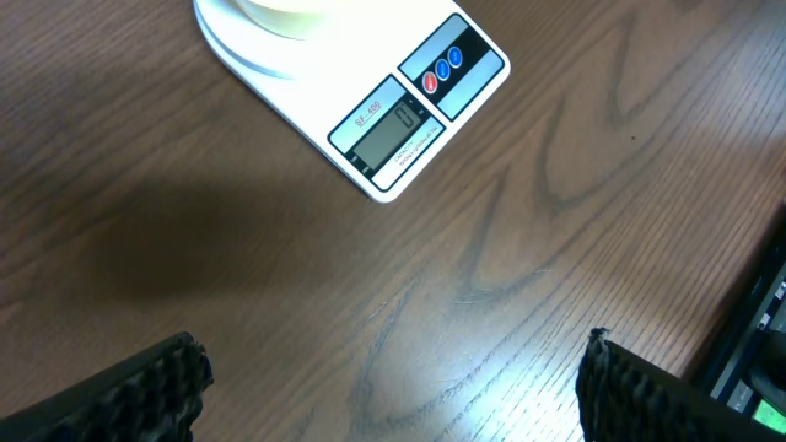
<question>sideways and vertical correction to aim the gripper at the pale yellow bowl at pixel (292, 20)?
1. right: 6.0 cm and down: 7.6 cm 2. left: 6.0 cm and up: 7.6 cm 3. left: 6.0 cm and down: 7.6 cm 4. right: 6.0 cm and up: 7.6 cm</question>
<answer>2</answer>
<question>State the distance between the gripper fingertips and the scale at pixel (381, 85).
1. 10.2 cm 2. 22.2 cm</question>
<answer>2</answer>
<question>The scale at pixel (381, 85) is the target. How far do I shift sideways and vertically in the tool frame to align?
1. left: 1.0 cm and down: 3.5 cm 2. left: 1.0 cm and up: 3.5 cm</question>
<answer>2</answer>
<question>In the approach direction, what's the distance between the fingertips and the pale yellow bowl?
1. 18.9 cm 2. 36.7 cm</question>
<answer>1</answer>
